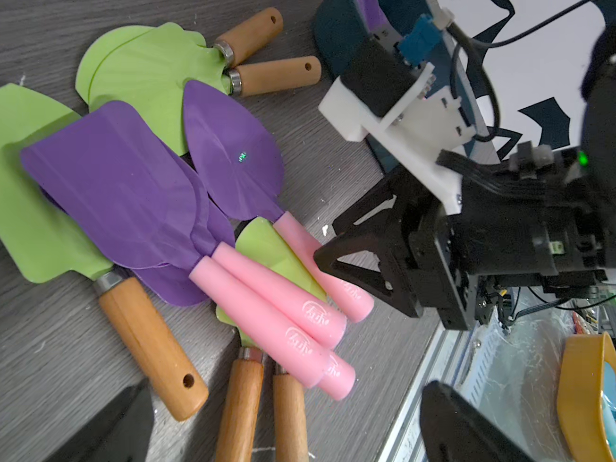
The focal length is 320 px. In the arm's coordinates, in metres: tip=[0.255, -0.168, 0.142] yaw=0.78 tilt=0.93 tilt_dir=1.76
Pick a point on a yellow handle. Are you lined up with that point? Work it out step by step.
Yellow handle: pixel (138, 323)
Spot straight below the gripper: (174, 364)
Gap right in the picture ≈ -0.019 m
Gap up in the picture ≈ 0.020 m
Picture right, in the arm's axes = (cos(yaw), sin(yaw)) = (cos(0.78), sin(0.78)) = (0.711, 0.703)
Picture up, in the arm's axes = (-sin(yaw), cos(yaw)) = (-0.703, 0.711)
Move = gap right * picture right + gap up * picture up = -0.019 * (0.711, 0.703) + 0.020 * (-0.703, 0.711) = (-0.028, 0.001) m
New position = tip + move = (0.255, -0.168) + (-0.028, 0.001) = (0.227, -0.167) m
Distance to move = sqrt((-0.028)^2 + 0.001^2) = 0.028 m
Lined up (within 0.02 m)? 0.028 >= 0.02, so no
